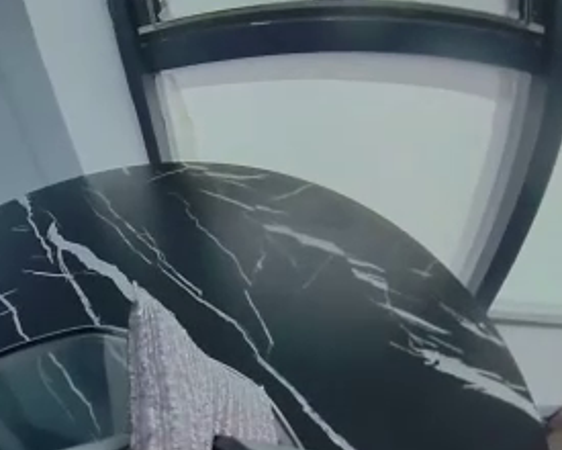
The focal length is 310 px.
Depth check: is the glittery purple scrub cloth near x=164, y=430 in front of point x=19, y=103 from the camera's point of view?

Yep

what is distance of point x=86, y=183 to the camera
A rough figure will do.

443 millimeters

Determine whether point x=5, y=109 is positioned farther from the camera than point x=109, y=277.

Yep

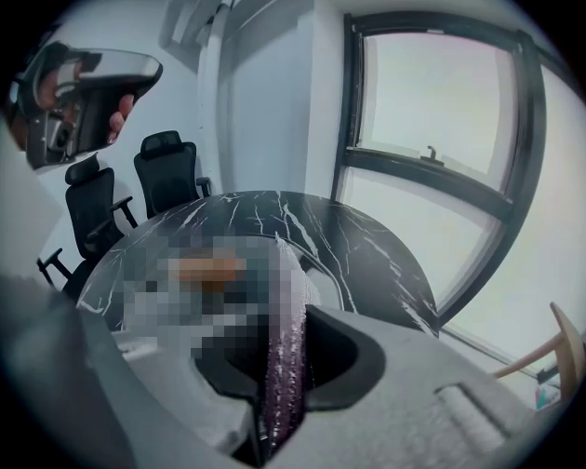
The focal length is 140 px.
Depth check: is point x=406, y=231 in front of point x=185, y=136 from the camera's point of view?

Yep

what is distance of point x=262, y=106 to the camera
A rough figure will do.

578 millimeters

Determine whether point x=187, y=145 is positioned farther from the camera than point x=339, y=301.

Yep

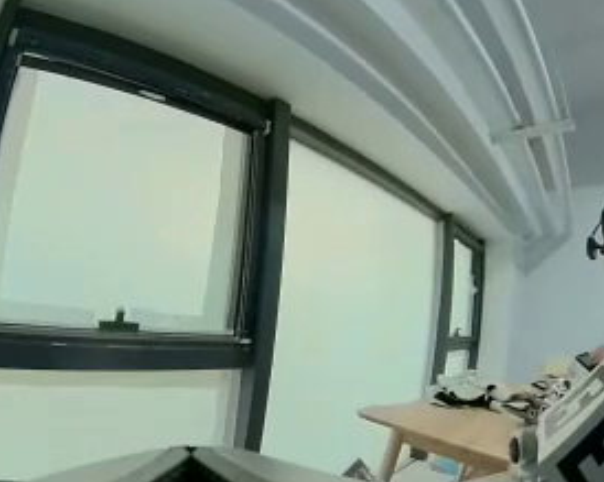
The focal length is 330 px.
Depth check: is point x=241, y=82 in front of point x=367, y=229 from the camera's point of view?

Yep

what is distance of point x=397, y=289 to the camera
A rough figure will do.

1896 millimeters

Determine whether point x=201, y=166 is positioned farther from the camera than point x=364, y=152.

Nope

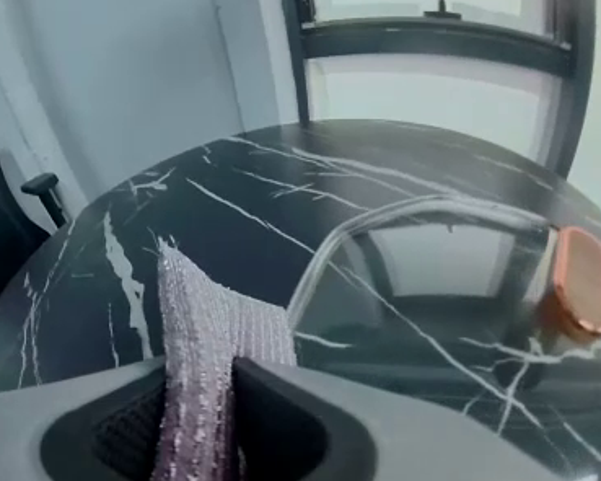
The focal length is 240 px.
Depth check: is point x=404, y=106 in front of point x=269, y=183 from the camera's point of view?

Nope

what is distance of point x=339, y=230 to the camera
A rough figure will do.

231 millimeters

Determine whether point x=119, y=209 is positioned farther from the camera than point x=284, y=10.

Nope

